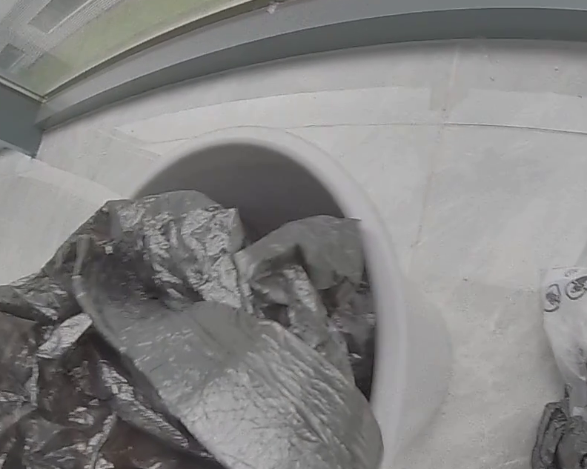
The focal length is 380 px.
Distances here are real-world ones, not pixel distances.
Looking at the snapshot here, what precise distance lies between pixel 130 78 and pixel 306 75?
387mm

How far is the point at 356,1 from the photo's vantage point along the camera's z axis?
1.524 feet

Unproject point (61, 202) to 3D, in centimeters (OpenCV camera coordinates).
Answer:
(-53.5, -9.2, 85.0)

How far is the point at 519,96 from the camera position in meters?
0.367

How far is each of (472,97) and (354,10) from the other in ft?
0.611

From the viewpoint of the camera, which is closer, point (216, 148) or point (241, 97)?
point (216, 148)

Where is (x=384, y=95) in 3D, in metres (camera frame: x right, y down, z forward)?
(0.104, -0.169, 0.456)

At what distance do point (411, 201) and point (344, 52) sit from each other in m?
0.248

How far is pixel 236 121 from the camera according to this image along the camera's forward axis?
0.584 meters

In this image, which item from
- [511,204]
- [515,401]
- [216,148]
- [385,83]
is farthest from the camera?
[385,83]

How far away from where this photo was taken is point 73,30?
71.8 centimetres

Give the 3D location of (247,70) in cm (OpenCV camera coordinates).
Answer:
(-7.6, -25.7, 60.6)

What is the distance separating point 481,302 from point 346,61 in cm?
35.8

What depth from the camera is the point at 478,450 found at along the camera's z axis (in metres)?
0.275

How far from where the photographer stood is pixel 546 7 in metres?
0.331

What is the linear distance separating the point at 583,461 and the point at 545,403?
0.263 feet

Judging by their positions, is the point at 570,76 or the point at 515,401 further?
the point at 570,76

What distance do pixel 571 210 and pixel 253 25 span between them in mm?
490

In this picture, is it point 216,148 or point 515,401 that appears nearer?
point 216,148

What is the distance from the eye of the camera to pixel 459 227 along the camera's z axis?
1.175ft

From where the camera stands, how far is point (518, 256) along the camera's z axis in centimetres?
31.8

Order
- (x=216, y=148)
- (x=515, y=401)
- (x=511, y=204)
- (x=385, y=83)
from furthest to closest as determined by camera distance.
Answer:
1. (x=385, y=83)
2. (x=511, y=204)
3. (x=515, y=401)
4. (x=216, y=148)

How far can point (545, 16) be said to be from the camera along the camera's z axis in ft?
1.121
